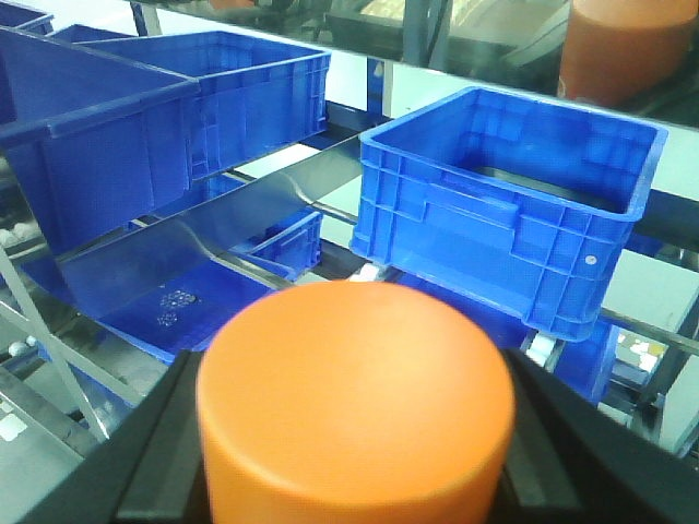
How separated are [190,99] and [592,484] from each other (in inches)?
29.87

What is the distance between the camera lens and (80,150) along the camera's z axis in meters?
0.63

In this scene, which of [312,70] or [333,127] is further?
[333,127]

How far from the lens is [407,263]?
69.3cm

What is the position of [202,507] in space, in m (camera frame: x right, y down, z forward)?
(-0.022, 0.039, 0.081)

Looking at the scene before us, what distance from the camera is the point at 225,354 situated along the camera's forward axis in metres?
0.09

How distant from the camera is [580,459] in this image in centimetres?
7.9

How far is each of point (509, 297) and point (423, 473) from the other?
0.60 m

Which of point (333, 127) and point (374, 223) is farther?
point (333, 127)

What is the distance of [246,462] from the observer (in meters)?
0.07

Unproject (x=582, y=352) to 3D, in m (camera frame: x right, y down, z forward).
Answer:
(0.421, 0.197, 0.992)

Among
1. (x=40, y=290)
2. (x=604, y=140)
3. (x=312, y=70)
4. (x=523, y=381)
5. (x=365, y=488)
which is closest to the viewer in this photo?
(x=365, y=488)

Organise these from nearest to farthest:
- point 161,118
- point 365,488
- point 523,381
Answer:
point 365,488 → point 523,381 → point 161,118

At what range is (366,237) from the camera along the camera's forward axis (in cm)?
71.3

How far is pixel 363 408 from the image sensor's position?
76mm

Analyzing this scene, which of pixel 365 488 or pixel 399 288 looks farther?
pixel 399 288

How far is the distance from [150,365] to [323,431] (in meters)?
0.64

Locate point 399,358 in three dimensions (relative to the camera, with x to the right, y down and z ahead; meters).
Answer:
(0.007, 0.018, 0.084)

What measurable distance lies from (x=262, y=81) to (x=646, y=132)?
617 millimetres

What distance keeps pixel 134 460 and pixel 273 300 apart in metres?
0.03

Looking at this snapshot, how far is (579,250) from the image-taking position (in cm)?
57.2

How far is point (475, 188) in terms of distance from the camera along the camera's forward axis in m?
0.59

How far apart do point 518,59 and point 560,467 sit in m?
0.30
